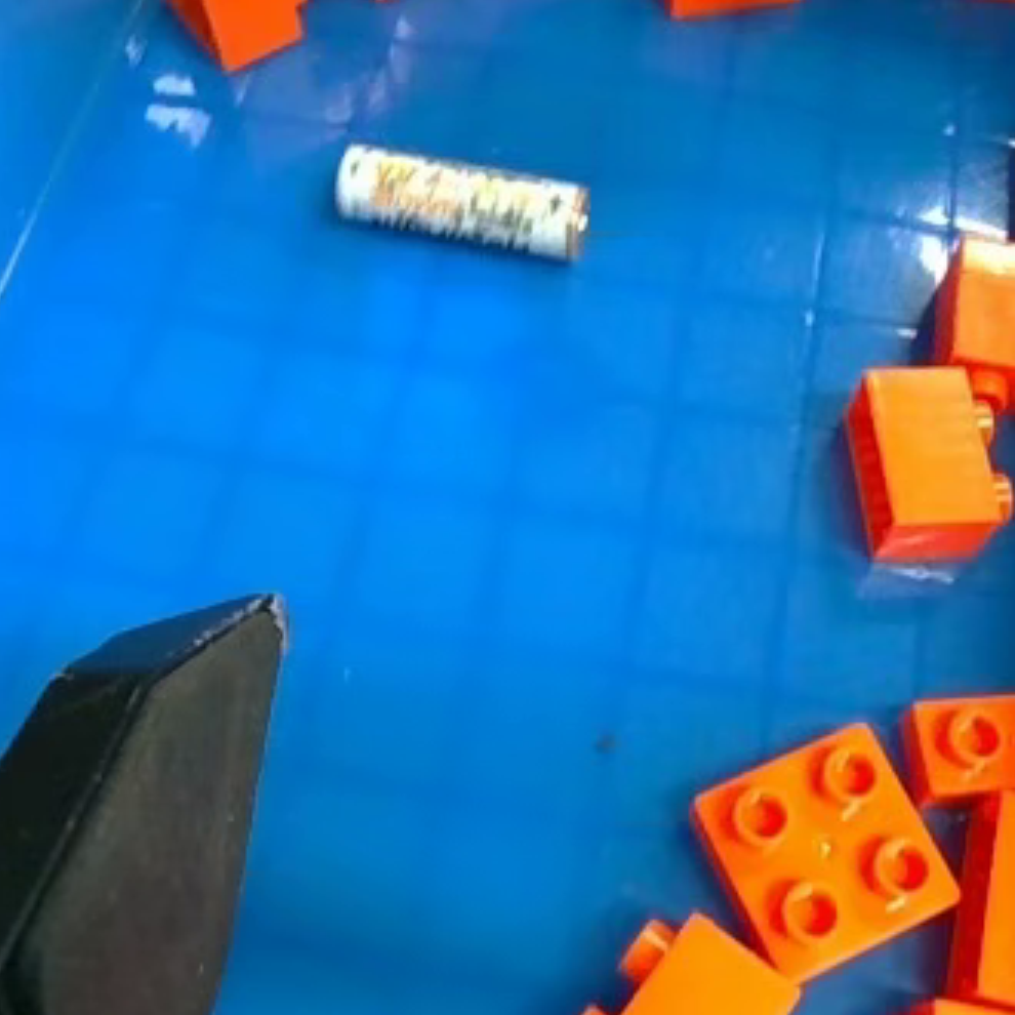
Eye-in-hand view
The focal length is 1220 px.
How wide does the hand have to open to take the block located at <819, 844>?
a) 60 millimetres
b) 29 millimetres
b) 29 millimetres
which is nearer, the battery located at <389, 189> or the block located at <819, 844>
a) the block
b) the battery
a) the block
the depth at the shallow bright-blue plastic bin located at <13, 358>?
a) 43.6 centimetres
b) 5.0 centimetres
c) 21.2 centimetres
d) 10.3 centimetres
c) 21.2 centimetres
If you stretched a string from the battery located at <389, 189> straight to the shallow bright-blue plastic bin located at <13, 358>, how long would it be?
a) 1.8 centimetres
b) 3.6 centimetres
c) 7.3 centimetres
c) 7.3 centimetres
